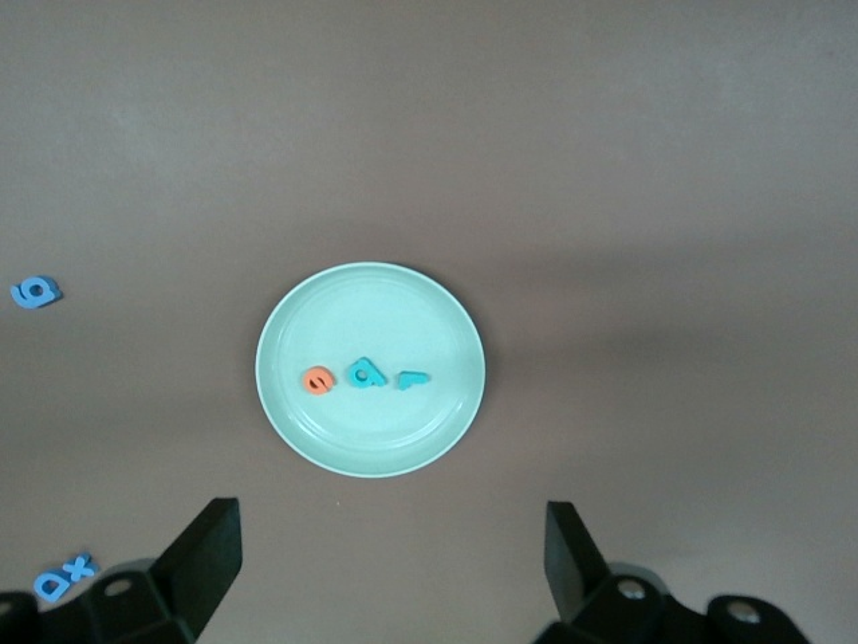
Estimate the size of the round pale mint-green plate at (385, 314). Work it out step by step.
Actual span ≈ 19.8 cm
Opposite edges: (256, 370), (484, 370)
Span in the image = 484 − 256 = 228 px
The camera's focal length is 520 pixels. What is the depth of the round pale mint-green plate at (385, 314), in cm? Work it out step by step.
Distance = focal length × actual span ÷ span in the image = 520 × 19.8 ÷ 228 = 45.2 cm
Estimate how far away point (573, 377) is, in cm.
48.7
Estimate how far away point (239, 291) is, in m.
0.453
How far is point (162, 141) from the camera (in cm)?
41.8
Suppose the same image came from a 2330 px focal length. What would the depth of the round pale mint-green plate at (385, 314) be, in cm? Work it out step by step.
Distance = focal length × actual span ÷ span in the image = 2330 × 19.8 ÷ 228 = 202.3 cm
